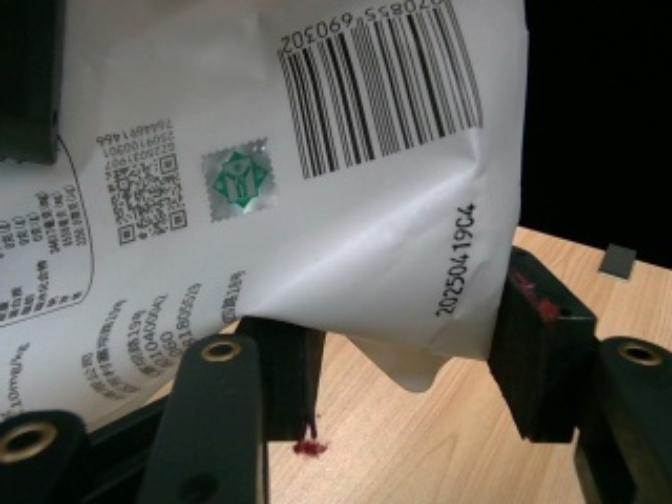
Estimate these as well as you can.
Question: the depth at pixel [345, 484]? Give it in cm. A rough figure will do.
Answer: About 20 cm.

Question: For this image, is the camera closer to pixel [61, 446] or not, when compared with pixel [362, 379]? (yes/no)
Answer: Yes.

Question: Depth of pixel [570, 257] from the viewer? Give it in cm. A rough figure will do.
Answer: About 35 cm.

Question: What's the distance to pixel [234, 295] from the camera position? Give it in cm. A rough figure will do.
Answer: About 8 cm.

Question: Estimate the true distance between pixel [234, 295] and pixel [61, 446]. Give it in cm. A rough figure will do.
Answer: About 3 cm.

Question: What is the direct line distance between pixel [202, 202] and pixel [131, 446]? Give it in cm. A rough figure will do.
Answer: About 4 cm.

